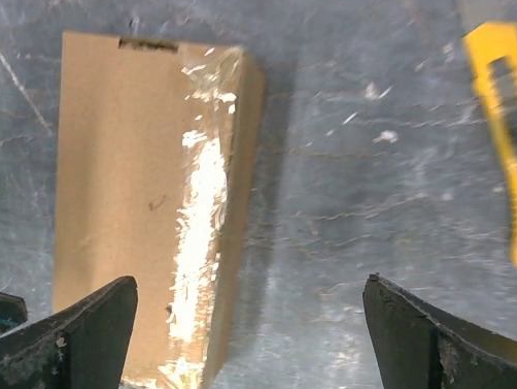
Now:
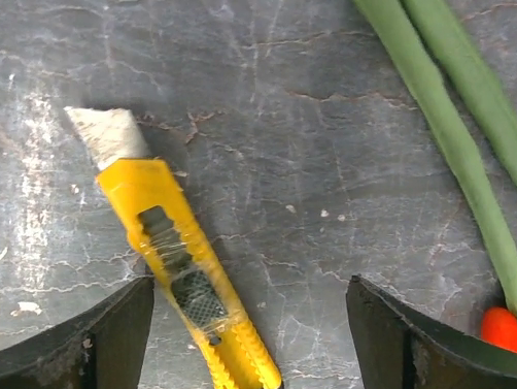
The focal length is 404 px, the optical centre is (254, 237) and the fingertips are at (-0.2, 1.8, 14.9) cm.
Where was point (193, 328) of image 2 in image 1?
[512, 159]
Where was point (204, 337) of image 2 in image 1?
out of view
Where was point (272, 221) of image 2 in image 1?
out of view
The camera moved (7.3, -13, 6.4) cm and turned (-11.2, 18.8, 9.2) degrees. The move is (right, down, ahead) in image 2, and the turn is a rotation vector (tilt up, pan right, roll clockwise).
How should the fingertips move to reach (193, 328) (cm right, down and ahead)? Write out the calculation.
Same point in image 1: (512, 159)
Lens distortion: small
With the camera's turn undone = (512, 159) rotated by (11.2, -18.8, -9.2) degrees = (343, 61)
Disparity in y = 61 − 328 = -267 px
Pixels from centre = 61 − 237 = -176 px
Depth = (focal length × move down − pixels from centre × move ahead) ÷ disparity = (404 × (-13) − (-176) × 6.4) ÷ (-267) = (-5252 − (-1126.4)) ÷ (-267) = -4125.6 ÷ (-267) = 15.5 cm
Right of the camera = (x − centre x) × depth ÷ focal length = (193 − 254) × 15.5 ÷ 404 = -2.3 cm
Down from the camera = (y − centre y) × depth ÷ focal length = (328 − 237) × 15.5 ÷ 404 = 3.5 cm
Offset = (right, down, depth) − fingertips = (-2.3, 3.5, 15.5) − (-0.2, 1.8, 14.9) = (-2.1, 1.7, 0.6) cm
Between the fingers? maybe
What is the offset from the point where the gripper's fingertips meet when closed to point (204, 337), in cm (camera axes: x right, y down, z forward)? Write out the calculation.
Same point in image 1: out of view, so can't triangulate
Depth by eye ≈ 15.5 cm
Right of the camera = (x − centre x) × depth ÷ focal length = (204 − 254) × 15.5 ÷ 404 = -1.9 cm
Down from the camera = (y − centre y) × depth ÷ focal length = (337 − 237) × 15.5 ÷ 404 = 3.8 cm
Offset = (right, down, depth) − fingertips = (-1.9, 3.8, 15.5) − (-0.2, 1.8, 14.9) = (-1.7, 2.0, 0.6) cm
Between the fingers? maybe
